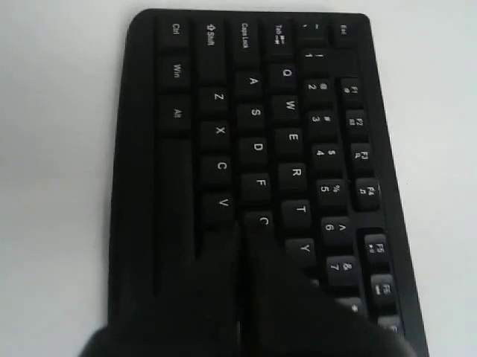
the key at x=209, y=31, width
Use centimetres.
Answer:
around 1.5 centimetres
